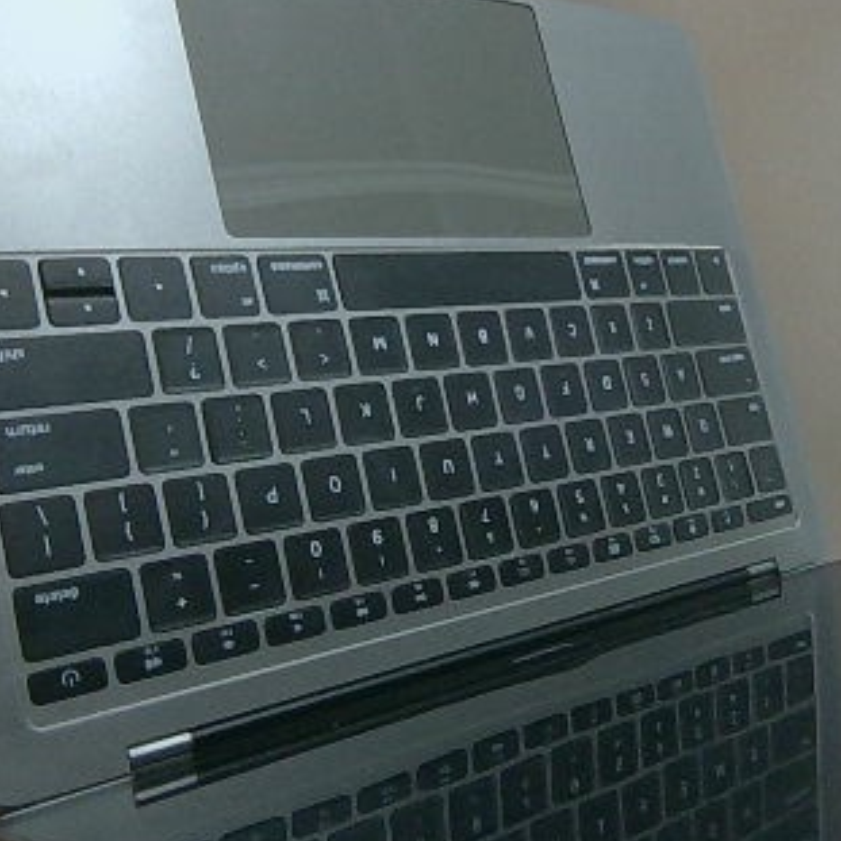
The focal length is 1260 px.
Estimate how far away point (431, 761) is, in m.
0.26
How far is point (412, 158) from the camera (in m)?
0.38
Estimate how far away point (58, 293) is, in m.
0.30
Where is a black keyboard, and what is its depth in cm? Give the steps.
Location: (255, 455)
Opposite edges: (345, 256), (412, 615)
Apparent span = √((412 - 345)² + (615 - 256)²) = 365 px
Physical span ≈ 10.1 cm
Depth = focal length · physical span / apparent span = 1260 · 10.1 / 365 = 34.9 cm
